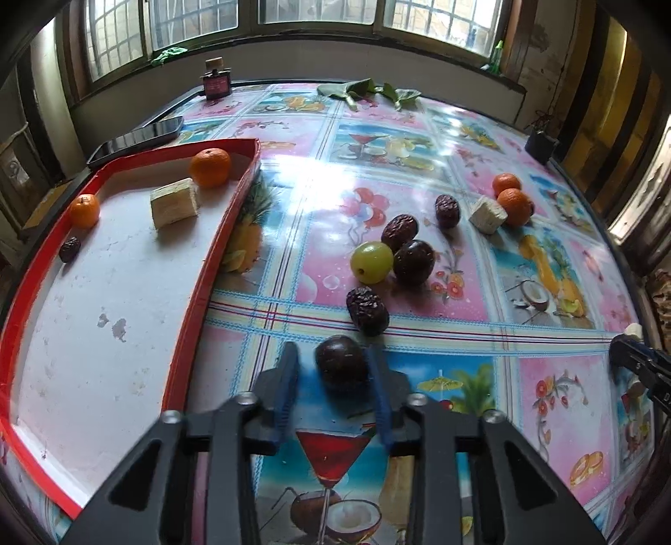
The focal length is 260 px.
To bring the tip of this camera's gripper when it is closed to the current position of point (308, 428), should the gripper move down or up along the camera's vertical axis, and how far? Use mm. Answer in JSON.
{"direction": "down", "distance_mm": 33}

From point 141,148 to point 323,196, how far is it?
0.296 m

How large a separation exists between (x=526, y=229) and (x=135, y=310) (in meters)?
0.336

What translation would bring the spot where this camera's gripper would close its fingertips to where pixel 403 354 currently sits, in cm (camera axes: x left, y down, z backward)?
(-3.8, 0.3, 0.0)

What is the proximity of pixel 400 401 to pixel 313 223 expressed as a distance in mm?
135

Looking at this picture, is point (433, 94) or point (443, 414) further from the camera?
point (433, 94)

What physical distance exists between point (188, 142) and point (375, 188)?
0.250 metres

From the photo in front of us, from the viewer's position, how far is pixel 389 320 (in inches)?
5.11

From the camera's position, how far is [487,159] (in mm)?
283

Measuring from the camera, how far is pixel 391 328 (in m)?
0.139

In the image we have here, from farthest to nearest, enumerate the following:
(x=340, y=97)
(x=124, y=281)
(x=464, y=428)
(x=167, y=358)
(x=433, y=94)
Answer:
(x=433, y=94), (x=340, y=97), (x=124, y=281), (x=167, y=358), (x=464, y=428)

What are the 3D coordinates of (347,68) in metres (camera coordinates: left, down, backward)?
(-0.066, -0.950, -0.846)

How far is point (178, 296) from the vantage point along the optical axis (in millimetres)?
136

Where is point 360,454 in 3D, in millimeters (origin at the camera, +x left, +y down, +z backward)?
(-13, 79, -101)

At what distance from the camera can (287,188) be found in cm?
20.0

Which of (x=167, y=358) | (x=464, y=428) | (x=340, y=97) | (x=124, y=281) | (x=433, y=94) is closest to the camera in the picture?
(x=464, y=428)

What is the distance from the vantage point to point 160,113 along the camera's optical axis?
34.3 centimetres

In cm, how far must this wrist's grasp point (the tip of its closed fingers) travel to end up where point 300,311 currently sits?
2.8

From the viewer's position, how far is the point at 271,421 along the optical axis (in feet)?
0.232

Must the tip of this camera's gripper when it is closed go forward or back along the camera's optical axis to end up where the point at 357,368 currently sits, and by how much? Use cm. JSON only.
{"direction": "back", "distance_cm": 2.2}

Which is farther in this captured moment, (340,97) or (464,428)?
(340,97)

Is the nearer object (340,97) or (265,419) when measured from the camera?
(265,419)

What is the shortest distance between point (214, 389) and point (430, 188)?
232 millimetres

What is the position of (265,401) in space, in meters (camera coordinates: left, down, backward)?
(0.022, 0.039, -0.077)

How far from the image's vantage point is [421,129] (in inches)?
12.03

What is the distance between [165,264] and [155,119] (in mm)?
408

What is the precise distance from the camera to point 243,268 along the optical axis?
0.507 ft
